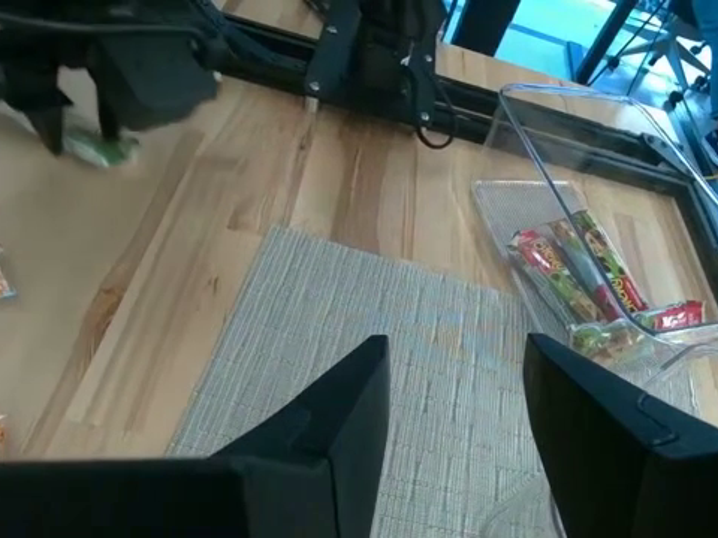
the surface at [442, 296] vs the surface at [259, 371], which is further away
The surface at [442, 296] is farther.
What's the z-distance of the grey woven mat seen at [316, 326] from the camera? Use inches.
The grey woven mat seen at [316, 326] sits about 13.2 in away.
Seen from the camera, which is farther off, the surface at [246, 133] or the surface at [552, 81]?
The surface at [552, 81], by depth.
In this image, is the surface at [198, 316] over 5.1 in away from the camera? (yes/no)
Yes
Give me the depth of the surface at [474, 289]. Use inches.
I'd estimate 15.0 in.
Give the depth of the surface at [103, 287] relative to the camera. Use inches.
I'd say 12.7 in.
I want to know how far the grey woven mat seen at [316, 326] is from the surface at [103, 287]. Use inches.
Close to 5.3 in.
If I drew a straight line from the surface at [552, 81] to the surface at [474, 289], how long would it be? Use inches.
Roughly 14.9 in.
